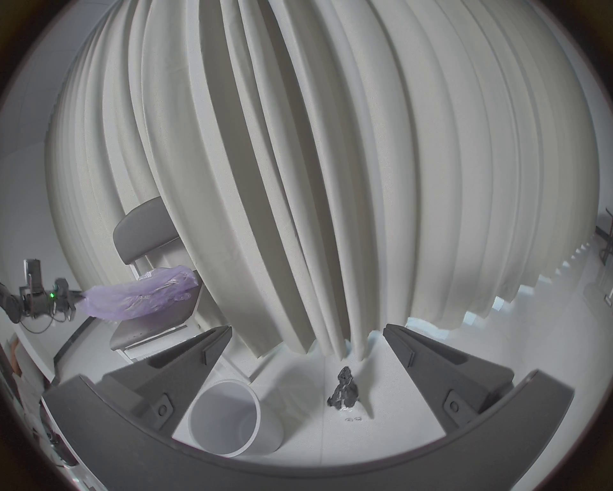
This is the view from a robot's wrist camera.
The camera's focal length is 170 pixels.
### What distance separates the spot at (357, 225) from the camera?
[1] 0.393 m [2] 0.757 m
1

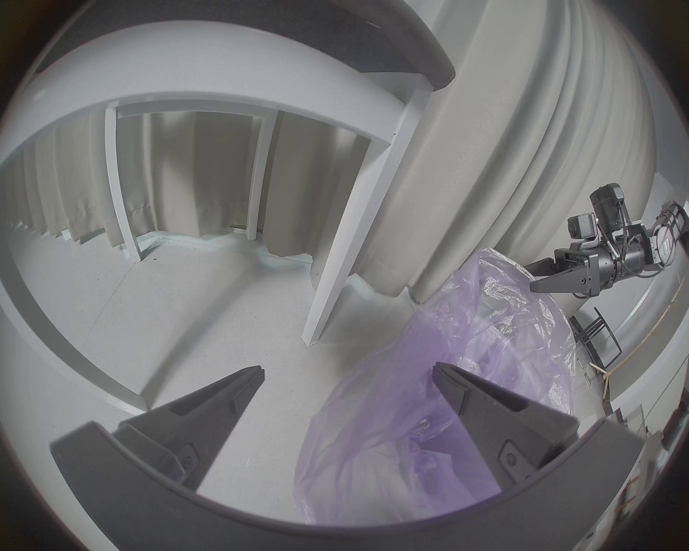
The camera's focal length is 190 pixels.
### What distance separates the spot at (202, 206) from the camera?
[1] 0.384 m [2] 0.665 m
1

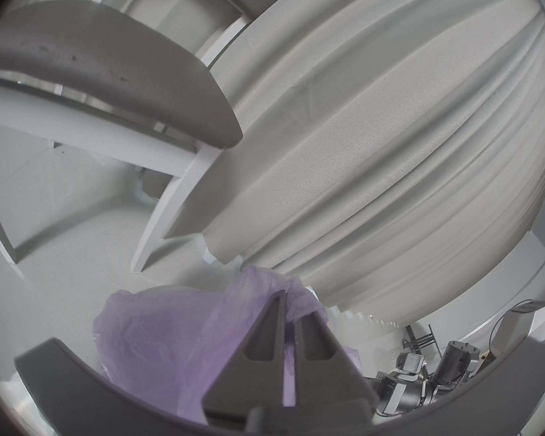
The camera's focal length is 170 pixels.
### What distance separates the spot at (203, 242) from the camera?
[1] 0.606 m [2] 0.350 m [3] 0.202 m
1

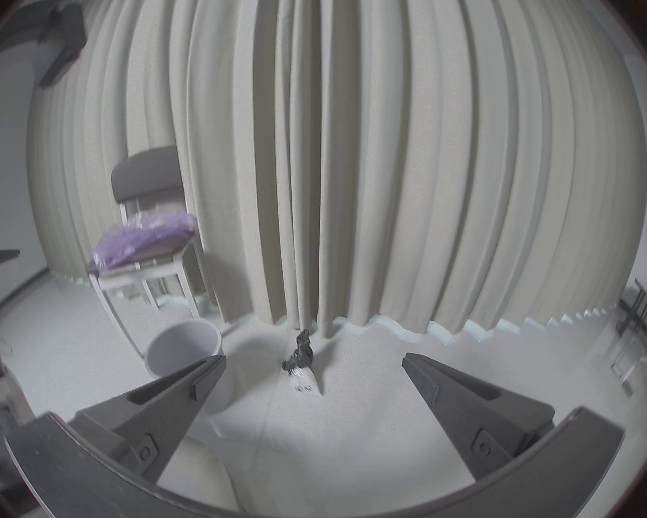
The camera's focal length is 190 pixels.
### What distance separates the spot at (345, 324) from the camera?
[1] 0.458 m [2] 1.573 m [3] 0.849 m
3

